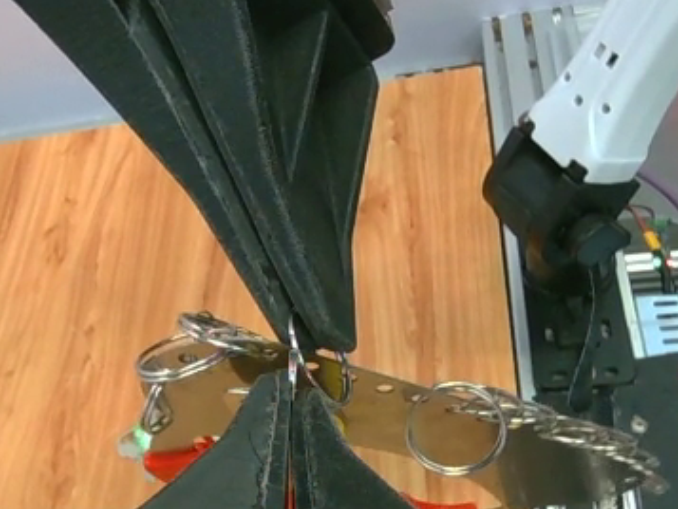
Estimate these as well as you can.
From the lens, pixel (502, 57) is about 75.4 centimeters away.
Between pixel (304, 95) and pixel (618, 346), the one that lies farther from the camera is pixel (618, 346).
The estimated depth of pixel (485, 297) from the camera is 60.6 centimeters.
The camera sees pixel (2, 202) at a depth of 78.9 centimeters.
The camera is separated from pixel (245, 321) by 63.6 centimeters.
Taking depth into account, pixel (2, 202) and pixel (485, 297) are 52.5 centimeters apart.
